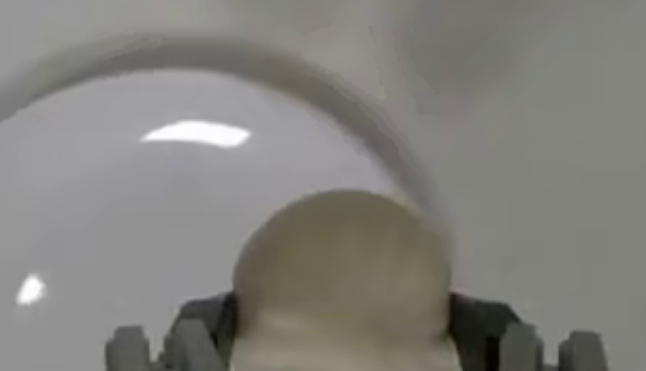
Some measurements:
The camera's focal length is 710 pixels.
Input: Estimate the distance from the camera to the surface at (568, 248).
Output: 18.1 inches
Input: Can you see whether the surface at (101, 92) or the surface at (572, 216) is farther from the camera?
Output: the surface at (572, 216)
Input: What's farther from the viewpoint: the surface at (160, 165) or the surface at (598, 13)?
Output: the surface at (598, 13)
